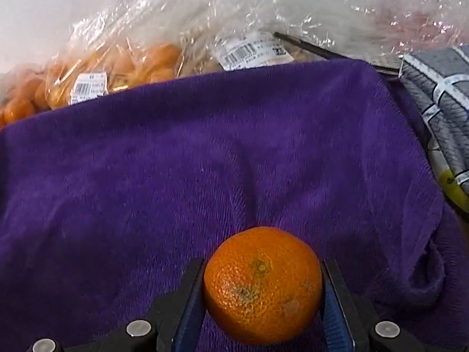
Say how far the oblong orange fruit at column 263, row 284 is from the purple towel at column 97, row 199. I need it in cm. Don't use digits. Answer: Fifteen centimetres.
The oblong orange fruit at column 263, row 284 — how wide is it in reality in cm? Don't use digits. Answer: Four centimetres.
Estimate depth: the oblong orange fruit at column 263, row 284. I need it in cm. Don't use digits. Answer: Ten centimetres.
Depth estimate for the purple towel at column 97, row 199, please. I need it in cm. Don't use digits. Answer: Twenty centimetres.
